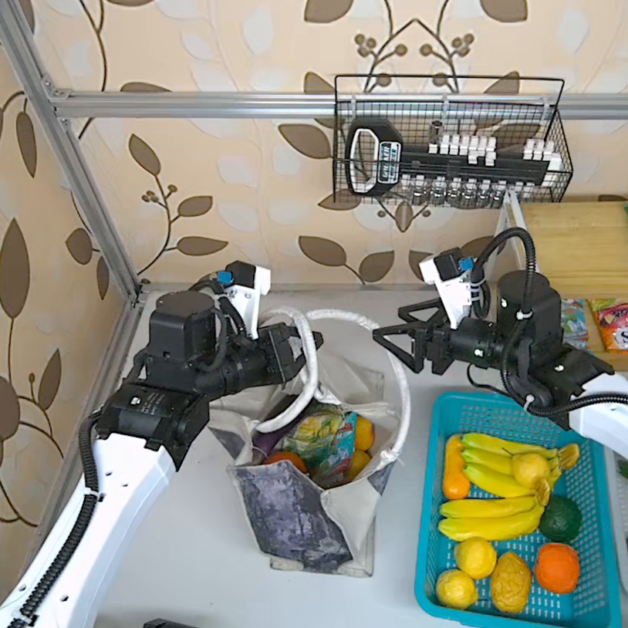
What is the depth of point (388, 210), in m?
1.117
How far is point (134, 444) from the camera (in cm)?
49.7
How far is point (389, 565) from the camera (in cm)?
86.2
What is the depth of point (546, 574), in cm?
80.2
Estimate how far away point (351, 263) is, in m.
1.218
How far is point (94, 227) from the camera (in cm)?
111.7
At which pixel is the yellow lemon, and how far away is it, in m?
(477, 557), 0.819 m
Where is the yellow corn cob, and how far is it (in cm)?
(511, 579), 80.2 cm
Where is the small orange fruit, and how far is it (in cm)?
(457, 484), 89.8 cm
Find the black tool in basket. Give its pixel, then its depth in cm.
(377, 160), 85.3 cm
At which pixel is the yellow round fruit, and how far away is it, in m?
(455, 590), 0.789 m
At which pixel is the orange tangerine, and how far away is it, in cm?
(558, 567), 79.8 cm
